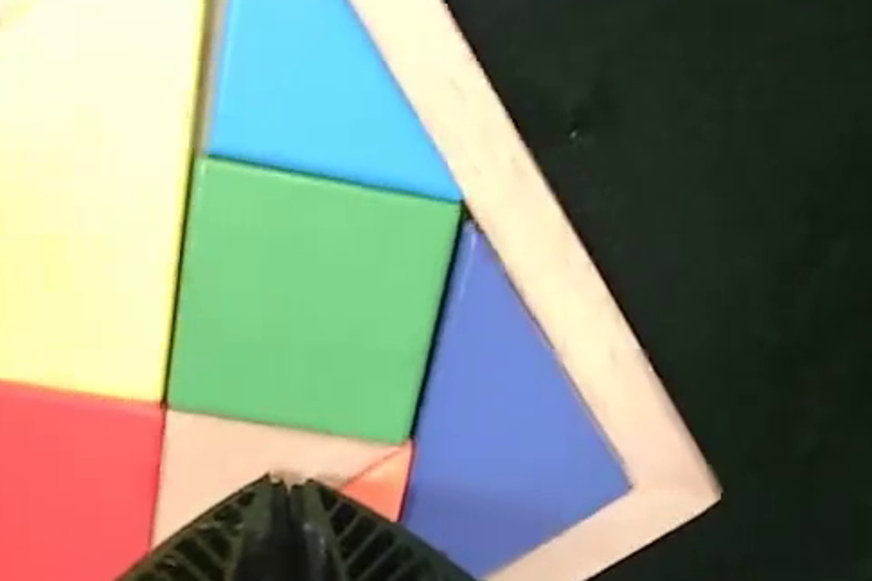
grip width for the green square seen at (308, 297)	3.7 cm.
the square wooden tray seen at (581, 335) camera distance	11.8 cm.
lens-to-large yellow triangle seen at (2, 209) distance	11.2 cm.
the square wooden tray seen at (581, 335)–the green square seen at (308, 297) distance	4.0 cm.
